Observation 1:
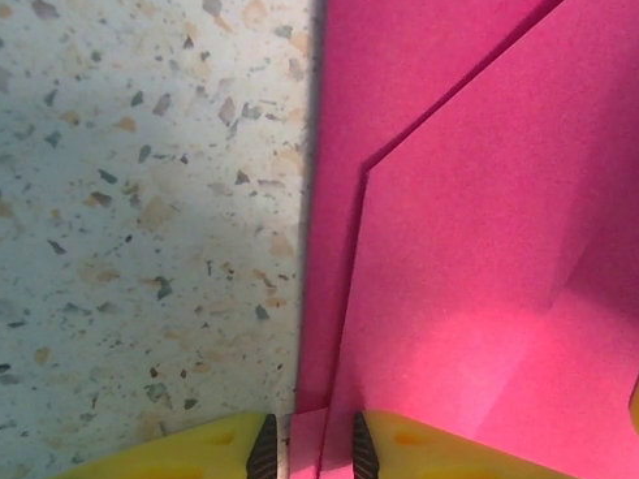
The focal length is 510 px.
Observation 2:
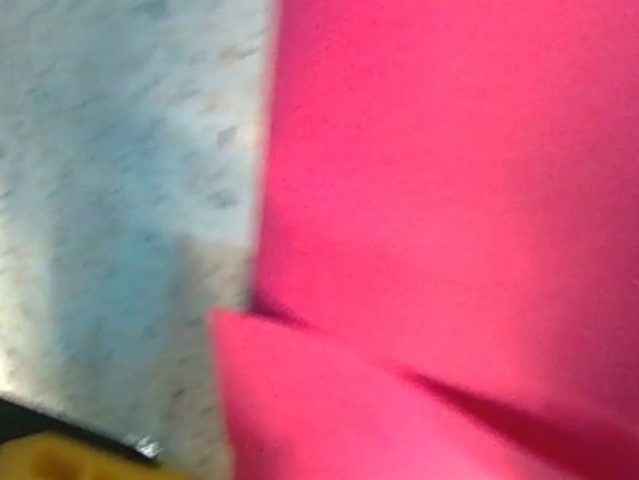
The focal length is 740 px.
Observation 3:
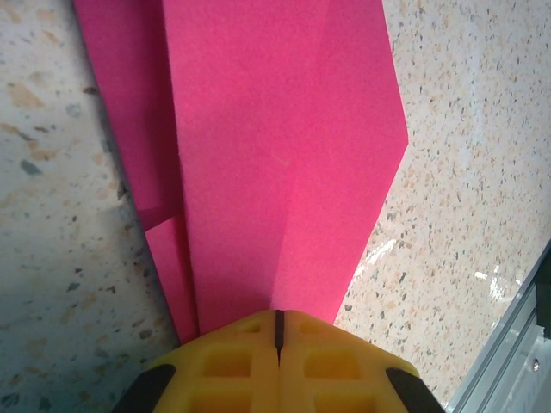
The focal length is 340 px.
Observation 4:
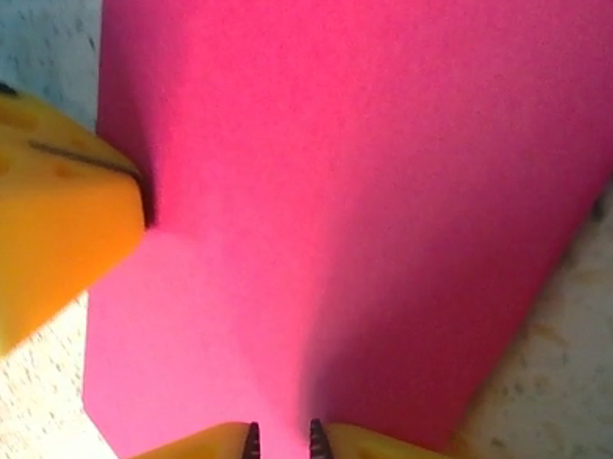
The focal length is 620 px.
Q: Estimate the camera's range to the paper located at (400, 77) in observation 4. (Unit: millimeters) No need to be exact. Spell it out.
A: Seventy-four millimetres.
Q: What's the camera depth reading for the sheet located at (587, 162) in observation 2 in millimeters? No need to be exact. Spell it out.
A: Ninety-five millimetres.
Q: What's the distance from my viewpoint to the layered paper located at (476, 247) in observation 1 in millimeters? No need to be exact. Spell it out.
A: Ninety-six millimetres.
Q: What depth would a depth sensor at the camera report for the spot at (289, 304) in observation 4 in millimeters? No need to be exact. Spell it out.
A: One hundred two millimetres.
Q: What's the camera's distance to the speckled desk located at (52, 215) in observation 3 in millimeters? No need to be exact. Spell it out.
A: Sixty-one millimetres.
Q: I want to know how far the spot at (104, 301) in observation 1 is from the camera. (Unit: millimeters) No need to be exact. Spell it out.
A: Seventy-three millimetres.
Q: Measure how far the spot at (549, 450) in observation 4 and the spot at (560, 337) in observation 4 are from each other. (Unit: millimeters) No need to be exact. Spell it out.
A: Fifteen millimetres.
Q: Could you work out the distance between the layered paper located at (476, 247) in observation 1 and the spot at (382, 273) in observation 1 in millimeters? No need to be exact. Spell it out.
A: Twenty millimetres.
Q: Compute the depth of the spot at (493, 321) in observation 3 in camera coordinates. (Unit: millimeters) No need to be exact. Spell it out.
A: Two hundred eleven millimetres.
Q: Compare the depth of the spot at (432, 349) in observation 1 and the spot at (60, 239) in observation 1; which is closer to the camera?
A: The spot at (60, 239) in observation 1.
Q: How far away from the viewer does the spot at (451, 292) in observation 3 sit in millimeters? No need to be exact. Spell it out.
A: One hundred sixty-eight millimetres.
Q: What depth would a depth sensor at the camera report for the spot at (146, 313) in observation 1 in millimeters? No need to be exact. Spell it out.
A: Seventy-six millimetres.
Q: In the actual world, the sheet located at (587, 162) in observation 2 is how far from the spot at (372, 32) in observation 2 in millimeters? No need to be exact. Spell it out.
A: Thirty-nine millimetres.
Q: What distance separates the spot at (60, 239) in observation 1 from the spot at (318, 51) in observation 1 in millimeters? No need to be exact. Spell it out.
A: Forty-six millimetres.
